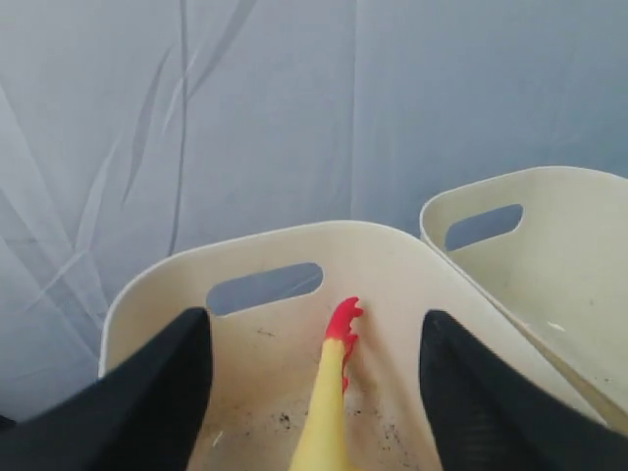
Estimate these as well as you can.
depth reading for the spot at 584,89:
54 centimetres
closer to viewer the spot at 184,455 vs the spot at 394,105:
The spot at 184,455
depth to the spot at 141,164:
38 centimetres
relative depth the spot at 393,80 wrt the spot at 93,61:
11 centimetres
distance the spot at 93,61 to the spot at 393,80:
25 centimetres
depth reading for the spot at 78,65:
33 centimetres
